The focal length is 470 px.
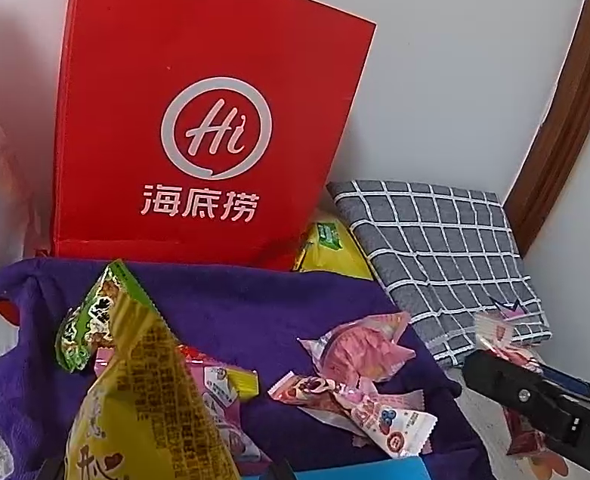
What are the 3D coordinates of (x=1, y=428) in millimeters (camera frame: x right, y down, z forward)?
(-155, 97, 197)

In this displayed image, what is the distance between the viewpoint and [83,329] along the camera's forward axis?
0.879 feet

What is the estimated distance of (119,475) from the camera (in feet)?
0.239

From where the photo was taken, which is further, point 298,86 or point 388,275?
point 388,275

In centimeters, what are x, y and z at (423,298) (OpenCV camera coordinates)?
(13.2, 5.3, 46.1)

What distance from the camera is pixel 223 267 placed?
397mm

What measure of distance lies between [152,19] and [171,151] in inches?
4.03

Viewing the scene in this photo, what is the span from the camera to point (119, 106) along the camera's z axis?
0.976ft

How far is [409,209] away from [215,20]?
1.123 ft

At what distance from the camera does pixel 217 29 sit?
298 mm

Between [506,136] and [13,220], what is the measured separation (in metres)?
0.667

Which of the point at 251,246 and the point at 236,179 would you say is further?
the point at 251,246

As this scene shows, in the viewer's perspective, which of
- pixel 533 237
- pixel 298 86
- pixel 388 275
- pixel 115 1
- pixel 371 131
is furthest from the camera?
pixel 533 237

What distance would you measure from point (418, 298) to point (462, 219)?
214 mm

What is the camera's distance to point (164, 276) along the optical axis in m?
0.371

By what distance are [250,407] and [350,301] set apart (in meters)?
0.170

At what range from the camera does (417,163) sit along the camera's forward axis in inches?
23.96

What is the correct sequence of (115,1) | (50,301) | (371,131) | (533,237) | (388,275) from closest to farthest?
(115,1) < (50,301) < (388,275) < (371,131) < (533,237)

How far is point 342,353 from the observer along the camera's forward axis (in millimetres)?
347

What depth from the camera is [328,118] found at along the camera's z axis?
1.246 feet

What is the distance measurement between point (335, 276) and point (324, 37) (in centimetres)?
22.4

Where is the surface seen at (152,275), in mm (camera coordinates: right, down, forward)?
(-116, 28, 366)

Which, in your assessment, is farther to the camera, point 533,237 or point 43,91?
point 533,237
